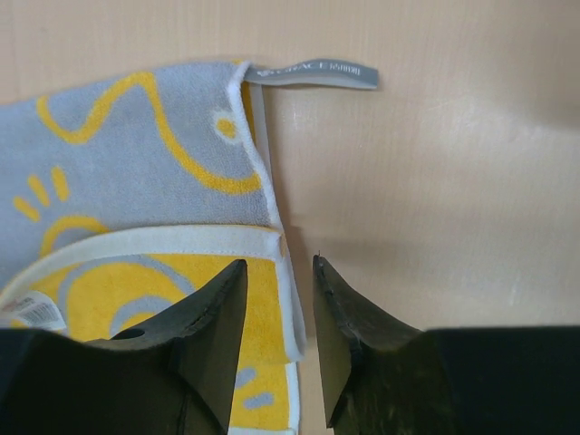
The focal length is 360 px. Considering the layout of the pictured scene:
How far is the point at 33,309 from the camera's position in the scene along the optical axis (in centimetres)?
22.7

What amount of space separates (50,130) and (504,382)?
0.814 ft

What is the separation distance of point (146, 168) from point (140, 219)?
0.030 metres

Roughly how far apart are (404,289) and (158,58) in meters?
0.176

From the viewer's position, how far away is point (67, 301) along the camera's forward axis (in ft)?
0.756

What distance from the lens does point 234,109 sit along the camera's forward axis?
6.47 inches

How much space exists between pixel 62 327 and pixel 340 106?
0.225 m

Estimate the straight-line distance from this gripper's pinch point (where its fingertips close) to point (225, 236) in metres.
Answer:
0.049

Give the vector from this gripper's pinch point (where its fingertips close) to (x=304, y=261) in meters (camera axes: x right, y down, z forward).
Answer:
(0.012, 0.003, 0.042)

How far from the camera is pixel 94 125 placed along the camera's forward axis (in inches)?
7.77

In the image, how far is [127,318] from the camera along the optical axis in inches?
8.68

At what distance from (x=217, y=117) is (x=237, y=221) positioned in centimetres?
5.3

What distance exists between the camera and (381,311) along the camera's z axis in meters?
0.091

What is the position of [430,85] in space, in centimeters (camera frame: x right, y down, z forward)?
(6.1, -5.9, 15.6)

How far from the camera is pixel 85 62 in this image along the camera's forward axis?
0.663 ft

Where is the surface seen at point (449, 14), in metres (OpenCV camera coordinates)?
(0.066, -0.086, 0.148)

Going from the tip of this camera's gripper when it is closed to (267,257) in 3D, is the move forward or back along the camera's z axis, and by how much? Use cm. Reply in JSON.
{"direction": "forward", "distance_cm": 3.2}

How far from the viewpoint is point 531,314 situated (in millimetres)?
165

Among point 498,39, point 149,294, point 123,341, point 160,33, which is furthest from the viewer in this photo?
point 149,294

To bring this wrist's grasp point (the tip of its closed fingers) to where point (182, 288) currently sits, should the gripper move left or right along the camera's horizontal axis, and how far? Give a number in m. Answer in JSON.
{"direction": "left", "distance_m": 0.057}

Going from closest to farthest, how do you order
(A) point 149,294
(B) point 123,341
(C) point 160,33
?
(B) point 123,341 < (C) point 160,33 < (A) point 149,294

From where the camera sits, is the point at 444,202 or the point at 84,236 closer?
the point at 444,202

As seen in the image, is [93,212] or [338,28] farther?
[93,212]

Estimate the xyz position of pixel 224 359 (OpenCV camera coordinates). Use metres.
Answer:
(-0.018, 0.038, 0.097)

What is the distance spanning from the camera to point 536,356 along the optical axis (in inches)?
1.26

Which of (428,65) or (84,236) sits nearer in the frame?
(428,65)
